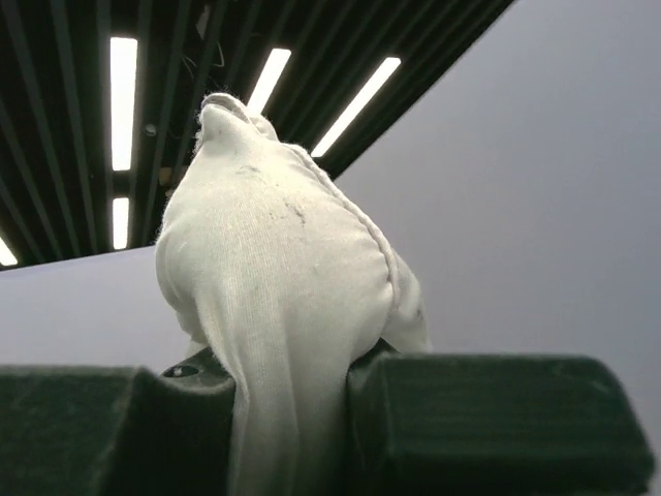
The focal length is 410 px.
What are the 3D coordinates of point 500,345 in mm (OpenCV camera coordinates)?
(260, 144, 621)

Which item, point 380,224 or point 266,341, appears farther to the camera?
point 380,224

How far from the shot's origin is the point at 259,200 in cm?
9.3

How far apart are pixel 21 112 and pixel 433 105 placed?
222.4cm

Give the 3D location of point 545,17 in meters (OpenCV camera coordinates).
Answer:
(0.266, -0.291, 0.498)

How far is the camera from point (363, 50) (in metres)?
2.40

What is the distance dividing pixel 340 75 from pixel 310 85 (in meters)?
0.20

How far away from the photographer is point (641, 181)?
437 mm

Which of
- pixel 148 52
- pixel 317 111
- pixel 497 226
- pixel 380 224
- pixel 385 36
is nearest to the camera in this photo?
pixel 497 226

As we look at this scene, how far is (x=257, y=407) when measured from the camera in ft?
0.24

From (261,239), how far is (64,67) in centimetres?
221.7

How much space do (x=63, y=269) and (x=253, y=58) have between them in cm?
168.1

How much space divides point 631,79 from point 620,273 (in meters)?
0.21

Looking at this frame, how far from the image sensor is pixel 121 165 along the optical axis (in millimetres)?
2519

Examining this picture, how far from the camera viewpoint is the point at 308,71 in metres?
2.35

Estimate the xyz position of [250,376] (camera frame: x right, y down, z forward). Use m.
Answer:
(-0.015, 0.023, 0.074)

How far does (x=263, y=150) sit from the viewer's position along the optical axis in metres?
0.11

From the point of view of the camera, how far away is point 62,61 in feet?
5.73

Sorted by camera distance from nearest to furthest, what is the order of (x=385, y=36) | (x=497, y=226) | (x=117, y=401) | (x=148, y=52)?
(x=117, y=401)
(x=497, y=226)
(x=148, y=52)
(x=385, y=36)

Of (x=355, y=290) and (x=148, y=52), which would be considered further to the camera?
(x=148, y=52)

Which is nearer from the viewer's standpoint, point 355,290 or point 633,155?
point 355,290

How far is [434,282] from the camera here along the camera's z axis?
0.72 meters

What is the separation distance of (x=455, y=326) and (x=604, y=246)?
0.27 meters
